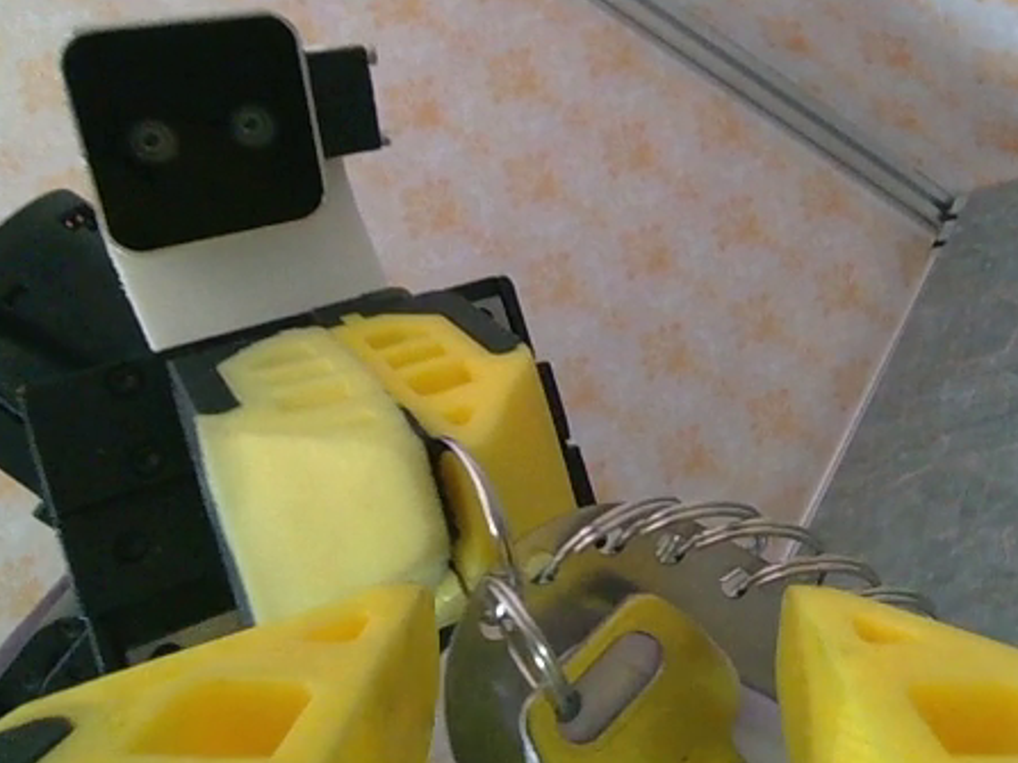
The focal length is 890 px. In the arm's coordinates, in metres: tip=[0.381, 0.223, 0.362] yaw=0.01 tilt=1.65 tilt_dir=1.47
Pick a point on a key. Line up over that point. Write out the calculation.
Key: at (647, 755)
Spot straight below the gripper: (665, 655)
Offset right in the image ≈ -0.010 m
Offset up in the image ≈ -0.002 m
Image right, in the arm's axes = (cos(yaw), sin(yaw)) = (cos(0.01), sin(0.01)) = (1.000, 0.010)
Image up, in the arm's axes = (-sin(yaw), cos(yaw)) = (-0.010, 1.000)
Move = offset right × image right + offset up × image up = -0.010 × (1.000, 0.010) + (-0.002) × (-0.010, 1.000) = (-0.010, -0.002) m
Target = tip + move = (0.381, 0.223) + (-0.010, -0.002) = (0.371, 0.221) m
Distance to move = √((-0.010)² + (-0.002)²) = 0.010 m
Already lined up (within 0.02 m)? 0.010 < 0.02, so yes
